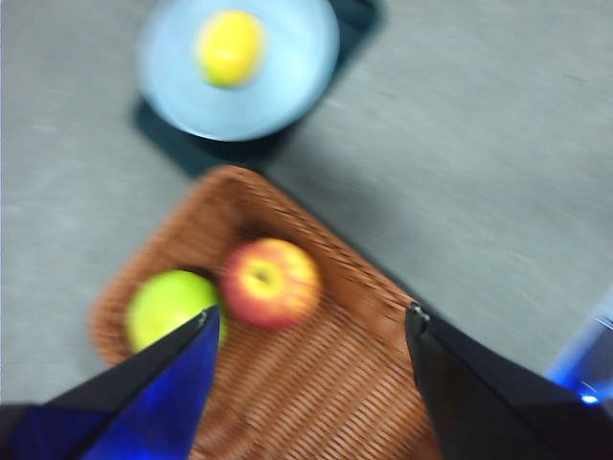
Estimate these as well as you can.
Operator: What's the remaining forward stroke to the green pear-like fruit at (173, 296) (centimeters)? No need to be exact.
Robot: 19 cm.
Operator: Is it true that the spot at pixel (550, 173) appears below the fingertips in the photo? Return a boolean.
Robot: False.
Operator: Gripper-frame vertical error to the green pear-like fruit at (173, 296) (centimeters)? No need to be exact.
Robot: Down by 10 cm.
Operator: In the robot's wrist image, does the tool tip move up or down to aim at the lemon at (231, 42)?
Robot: Up.
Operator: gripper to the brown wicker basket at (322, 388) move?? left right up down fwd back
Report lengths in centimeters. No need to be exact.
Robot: Right by 1 cm, down by 18 cm and forward by 18 cm.
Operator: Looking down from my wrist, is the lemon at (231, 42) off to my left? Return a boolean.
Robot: True
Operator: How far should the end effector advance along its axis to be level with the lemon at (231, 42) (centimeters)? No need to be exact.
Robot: 34 cm.
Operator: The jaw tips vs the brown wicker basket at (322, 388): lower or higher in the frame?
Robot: Higher.
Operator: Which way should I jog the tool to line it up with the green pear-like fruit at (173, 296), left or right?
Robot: Left.
